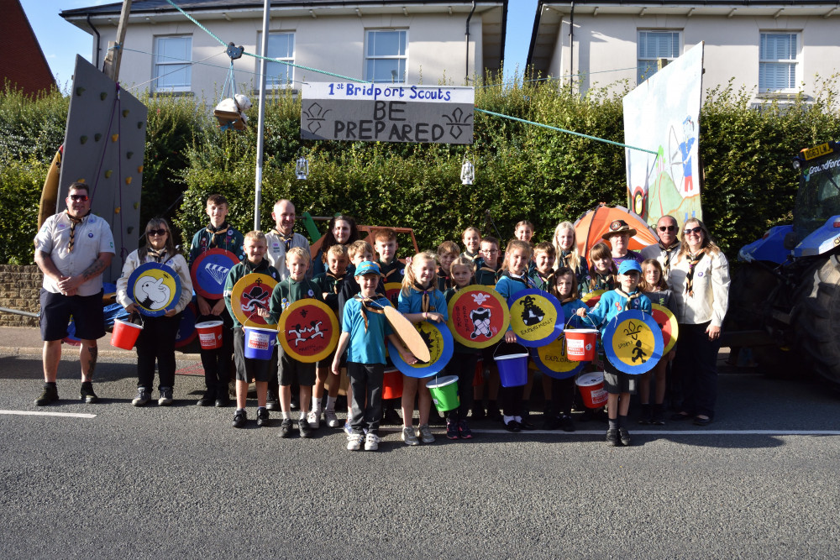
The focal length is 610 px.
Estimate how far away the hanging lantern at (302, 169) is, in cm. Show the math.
Edges: (302, 156), (302, 179)
Physical size: about 35.0 cm
Size in pixels = 179 - 156 = 23 px
Depth = focal length * physical size / size in pixels = 610 * 35.0 / 23 = 928.3 cm
